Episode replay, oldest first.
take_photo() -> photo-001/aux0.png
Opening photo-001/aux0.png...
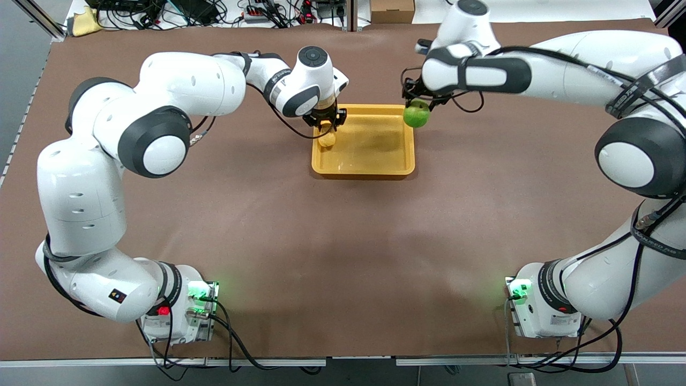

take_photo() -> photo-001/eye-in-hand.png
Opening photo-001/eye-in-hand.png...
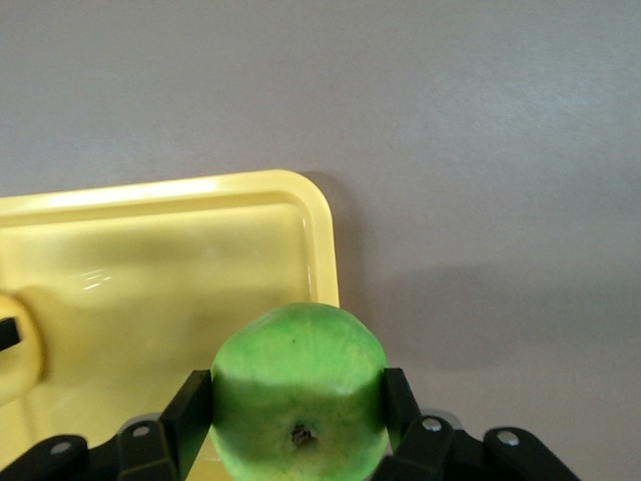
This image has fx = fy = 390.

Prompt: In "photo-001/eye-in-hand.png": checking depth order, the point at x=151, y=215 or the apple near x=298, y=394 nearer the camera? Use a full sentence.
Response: Between the point at x=151, y=215 and the apple near x=298, y=394, the one that comes first in depth is the apple near x=298, y=394.

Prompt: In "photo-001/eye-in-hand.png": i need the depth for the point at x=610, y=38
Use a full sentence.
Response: The camera sees the point at x=610, y=38 at a depth of 242 millimetres.

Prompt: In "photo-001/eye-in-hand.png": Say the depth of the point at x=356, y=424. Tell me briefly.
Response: The depth of the point at x=356, y=424 is 140 millimetres.

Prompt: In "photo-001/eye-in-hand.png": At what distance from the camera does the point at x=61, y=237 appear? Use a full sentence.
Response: The estimated depth of the point at x=61, y=237 from the camera is 316 millimetres.

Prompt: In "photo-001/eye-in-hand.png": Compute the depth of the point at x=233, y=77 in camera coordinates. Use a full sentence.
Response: Relative to the camera, the point at x=233, y=77 sits at a depth of 280 millimetres.

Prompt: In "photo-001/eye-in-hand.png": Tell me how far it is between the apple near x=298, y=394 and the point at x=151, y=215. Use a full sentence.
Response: The straight-line distance between the apple near x=298, y=394 and the point at x=151, y=215 is 218 millimetres.

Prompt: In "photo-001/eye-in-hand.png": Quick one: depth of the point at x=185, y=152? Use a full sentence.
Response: The point at x=185, y=152 has a depth from the camera of 295 millimetres.

